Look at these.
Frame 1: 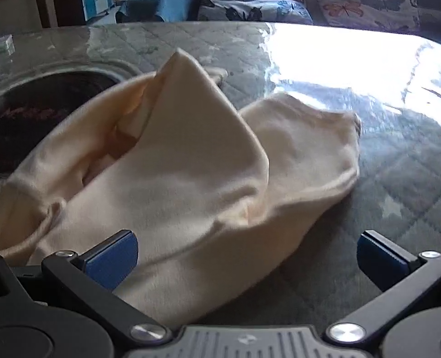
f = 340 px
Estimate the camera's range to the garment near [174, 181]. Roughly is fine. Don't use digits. twenty-one centimetres
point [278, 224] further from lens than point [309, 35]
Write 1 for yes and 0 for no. 0
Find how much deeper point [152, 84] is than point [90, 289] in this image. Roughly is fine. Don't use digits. seventeen centimetres
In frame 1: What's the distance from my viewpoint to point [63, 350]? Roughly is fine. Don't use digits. five centimetres
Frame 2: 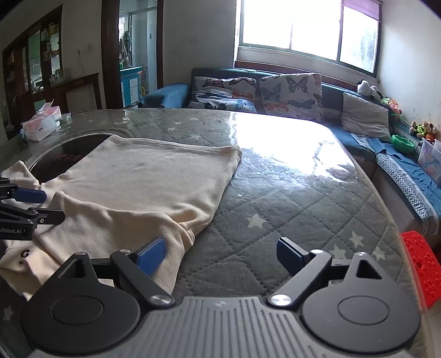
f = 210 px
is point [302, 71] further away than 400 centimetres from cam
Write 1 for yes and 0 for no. 0
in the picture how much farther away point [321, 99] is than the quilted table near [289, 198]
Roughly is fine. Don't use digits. one hundred thirty-eight centimetres
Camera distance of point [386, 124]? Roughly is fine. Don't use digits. one hundred fifty-two centimetres
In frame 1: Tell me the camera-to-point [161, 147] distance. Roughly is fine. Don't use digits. twenty-three centimetres
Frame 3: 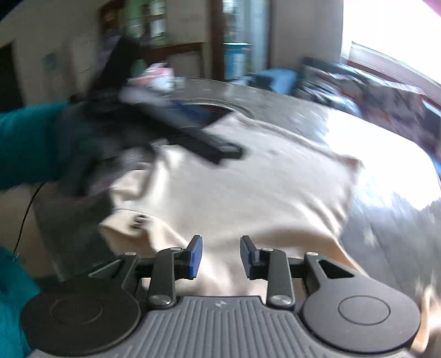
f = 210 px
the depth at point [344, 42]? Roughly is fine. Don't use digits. one hundred twenty-nine centimetres
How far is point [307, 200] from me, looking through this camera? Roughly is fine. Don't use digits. twenty-four centimetres
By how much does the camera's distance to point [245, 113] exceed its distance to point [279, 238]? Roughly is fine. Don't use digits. twenty-six centimetres
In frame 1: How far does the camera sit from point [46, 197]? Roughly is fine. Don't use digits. seventeen centimetres
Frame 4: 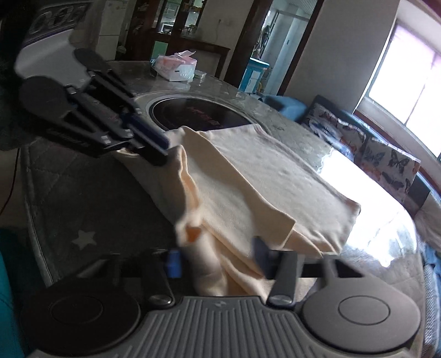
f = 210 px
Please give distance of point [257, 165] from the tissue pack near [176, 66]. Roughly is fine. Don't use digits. forty-four centimetres
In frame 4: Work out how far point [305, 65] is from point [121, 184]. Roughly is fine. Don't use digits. two hundred twenty-nine centimetres
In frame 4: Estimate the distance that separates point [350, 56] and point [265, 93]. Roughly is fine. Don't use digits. two hundred eighty-eight centimetres
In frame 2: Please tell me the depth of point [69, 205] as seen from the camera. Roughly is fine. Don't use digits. twenty-one centimetres
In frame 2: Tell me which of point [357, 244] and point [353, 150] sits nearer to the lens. point [357, 244]
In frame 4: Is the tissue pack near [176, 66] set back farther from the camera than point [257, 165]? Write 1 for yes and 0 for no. 1
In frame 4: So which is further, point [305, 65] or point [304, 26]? point [304, 26]
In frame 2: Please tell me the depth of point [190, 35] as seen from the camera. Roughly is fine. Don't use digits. one hundred sixty-six centimetres
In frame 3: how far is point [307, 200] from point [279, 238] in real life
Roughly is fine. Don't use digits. seven centimetres
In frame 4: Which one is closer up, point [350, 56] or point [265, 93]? point [350, 56]
